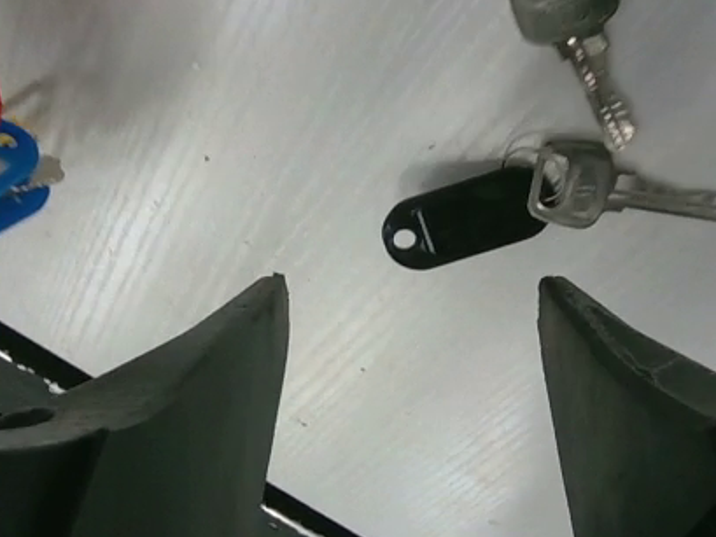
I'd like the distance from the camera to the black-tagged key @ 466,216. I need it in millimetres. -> 183 millimetres
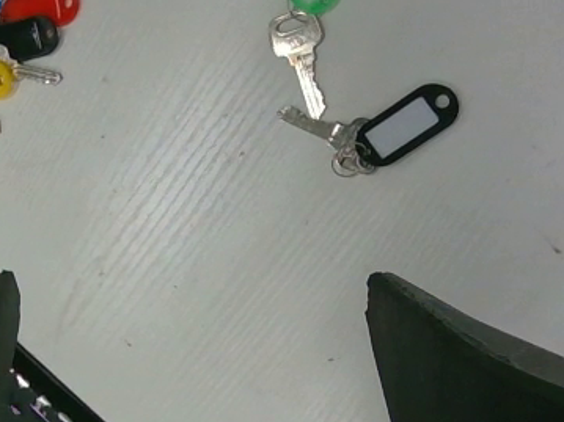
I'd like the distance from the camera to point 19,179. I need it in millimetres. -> 326 millimetres
